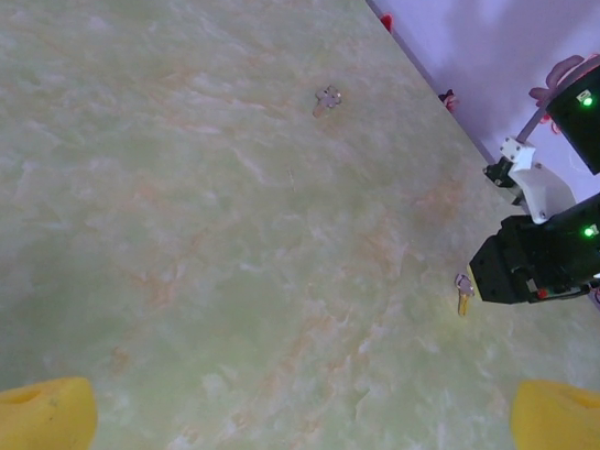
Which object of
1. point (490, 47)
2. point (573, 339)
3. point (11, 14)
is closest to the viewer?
point (11, 14)

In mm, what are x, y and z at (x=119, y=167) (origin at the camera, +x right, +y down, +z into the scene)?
(-127, -40, 305)

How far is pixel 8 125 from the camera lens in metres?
0.279

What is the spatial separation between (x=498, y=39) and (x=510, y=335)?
0.429 meters

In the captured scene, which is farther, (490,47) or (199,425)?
(490,47)

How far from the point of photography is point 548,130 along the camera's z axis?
23.76 inches

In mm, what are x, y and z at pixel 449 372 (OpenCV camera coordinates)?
(127, 125, 363)

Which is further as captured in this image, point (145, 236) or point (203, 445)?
point (145, 236)

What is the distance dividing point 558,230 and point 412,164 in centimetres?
21.3

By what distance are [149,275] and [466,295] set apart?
308mm

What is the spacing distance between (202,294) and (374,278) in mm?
160

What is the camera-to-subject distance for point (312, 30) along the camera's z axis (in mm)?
559

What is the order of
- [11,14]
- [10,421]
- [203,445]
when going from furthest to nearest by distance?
[11,14] → [203,445] → [10,421]

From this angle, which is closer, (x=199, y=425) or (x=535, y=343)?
(x=199, y=425)

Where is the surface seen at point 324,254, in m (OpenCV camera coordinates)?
(0.020, 0.025, 0.362)

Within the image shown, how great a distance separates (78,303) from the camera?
0.797 feet

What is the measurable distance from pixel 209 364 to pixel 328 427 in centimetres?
9.0

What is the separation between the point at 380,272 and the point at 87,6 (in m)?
0.344

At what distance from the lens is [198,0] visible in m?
0.464

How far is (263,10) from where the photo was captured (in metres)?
0.524

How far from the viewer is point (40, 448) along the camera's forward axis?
0.075 m

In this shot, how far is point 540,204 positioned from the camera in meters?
0.342

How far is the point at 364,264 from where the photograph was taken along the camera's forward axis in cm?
38.1
